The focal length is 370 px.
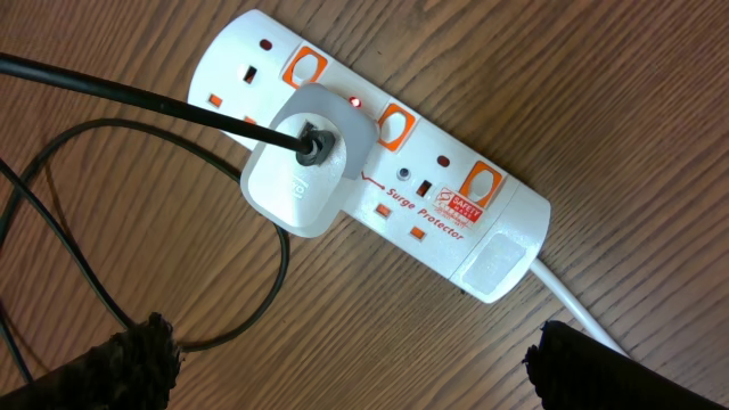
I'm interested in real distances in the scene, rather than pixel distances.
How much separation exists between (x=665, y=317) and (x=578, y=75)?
15.2 cm

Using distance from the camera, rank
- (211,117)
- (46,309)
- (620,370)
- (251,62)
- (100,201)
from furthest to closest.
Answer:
(46,309), (100,201), (251,62), (211,117), (620,370)

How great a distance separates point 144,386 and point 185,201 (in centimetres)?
18.1

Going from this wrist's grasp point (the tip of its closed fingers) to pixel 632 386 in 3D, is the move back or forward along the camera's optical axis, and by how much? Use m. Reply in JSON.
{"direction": "back", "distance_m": 0.030}

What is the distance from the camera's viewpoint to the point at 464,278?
202mm

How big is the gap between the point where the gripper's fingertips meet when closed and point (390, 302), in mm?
150

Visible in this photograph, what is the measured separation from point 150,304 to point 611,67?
328mm

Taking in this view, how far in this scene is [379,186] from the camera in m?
0.20

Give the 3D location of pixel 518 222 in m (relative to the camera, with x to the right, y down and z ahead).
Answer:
(0.082, 0.010, 0.191)

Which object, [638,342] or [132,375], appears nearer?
[132,375]

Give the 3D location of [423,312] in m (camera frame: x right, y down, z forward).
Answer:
(0.040, 0.071, 0.239)

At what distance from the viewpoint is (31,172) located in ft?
0.84

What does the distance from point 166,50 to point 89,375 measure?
21.1 centimetres

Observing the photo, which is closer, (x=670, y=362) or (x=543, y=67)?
(x=543, y=67)

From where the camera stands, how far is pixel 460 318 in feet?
0.78

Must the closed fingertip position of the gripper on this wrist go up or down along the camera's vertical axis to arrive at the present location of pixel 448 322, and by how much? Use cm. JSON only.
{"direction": "down", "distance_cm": 4.2}

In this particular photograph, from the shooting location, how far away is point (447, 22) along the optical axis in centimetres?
19.7

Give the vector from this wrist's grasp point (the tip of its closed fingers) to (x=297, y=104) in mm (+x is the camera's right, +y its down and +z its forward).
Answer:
(-28, -78, 68)

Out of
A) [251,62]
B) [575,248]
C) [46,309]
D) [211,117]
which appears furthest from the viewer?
[46,309]

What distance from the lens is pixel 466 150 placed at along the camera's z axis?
0.19m

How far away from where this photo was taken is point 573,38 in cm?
19.0

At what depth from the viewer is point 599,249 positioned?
214mm

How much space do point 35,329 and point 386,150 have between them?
314 millimetres

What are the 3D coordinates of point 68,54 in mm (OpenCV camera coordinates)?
(-185, -94, 231)

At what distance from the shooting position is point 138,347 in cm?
7.8

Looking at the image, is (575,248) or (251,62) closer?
(251,62)

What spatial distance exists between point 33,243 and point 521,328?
0.35m
